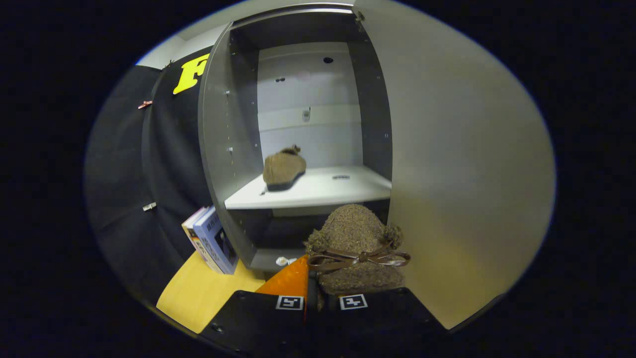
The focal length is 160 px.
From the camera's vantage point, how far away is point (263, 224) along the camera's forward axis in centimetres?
49.9

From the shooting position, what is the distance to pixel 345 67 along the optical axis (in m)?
0.420

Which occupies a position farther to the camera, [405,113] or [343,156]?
[343,156]

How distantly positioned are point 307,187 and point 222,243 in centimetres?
38.2

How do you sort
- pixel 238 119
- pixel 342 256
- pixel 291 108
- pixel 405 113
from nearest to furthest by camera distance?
1. pixel 342 256
2. pixel 405 113
3. pixel 238 119
4. pixel 291 108

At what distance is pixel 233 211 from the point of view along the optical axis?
0.325 m

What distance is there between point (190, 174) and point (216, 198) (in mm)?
496

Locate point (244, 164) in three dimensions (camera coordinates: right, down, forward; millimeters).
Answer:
(-202, -63, 396)

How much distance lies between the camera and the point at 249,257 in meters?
0.353

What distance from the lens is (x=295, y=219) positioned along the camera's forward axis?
58.5cm

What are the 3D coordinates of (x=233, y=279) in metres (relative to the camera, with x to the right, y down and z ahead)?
(-0.303, 0.371, 0.412)

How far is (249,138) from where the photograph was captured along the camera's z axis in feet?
1.372

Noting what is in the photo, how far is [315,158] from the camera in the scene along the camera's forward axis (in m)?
0.537

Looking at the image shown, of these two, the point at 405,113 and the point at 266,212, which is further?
the point at 266,212

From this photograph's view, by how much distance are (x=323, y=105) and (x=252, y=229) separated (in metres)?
0.491

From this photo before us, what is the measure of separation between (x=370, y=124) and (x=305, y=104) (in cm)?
22.6

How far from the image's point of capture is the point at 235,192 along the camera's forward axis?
13.34 inches

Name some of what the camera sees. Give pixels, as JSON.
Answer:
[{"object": "brown ribbon bow", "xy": [360, 258]}]
